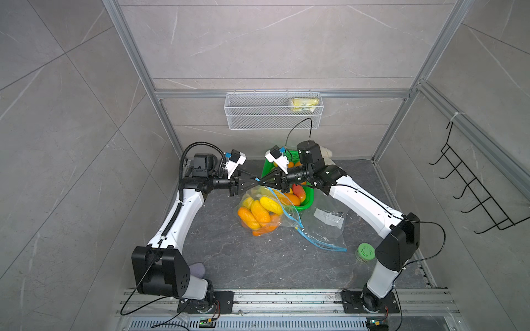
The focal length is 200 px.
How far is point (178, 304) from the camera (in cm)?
75.1
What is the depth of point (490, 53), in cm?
62.8
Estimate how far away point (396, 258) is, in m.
0.46
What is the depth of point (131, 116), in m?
0.80
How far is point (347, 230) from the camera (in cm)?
93.8
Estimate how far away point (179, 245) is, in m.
0.46
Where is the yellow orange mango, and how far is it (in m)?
(246, 216), 0.835 m
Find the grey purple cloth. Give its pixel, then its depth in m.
(198, 269), 0.804 m
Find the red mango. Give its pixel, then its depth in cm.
(298, 191), 102.2 cm
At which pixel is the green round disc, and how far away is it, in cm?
(368, 250), 83.2 cm
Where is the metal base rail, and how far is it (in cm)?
(147, 310), 75.1 cm
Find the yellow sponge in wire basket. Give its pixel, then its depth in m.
(297, 104), 0.869 m
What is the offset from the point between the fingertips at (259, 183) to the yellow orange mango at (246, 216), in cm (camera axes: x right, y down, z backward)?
-5.9, 14.2, -13.8
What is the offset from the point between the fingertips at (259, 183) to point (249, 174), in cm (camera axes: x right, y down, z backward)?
-3.5, -3.0, -3.1
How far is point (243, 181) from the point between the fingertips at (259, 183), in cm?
6.0
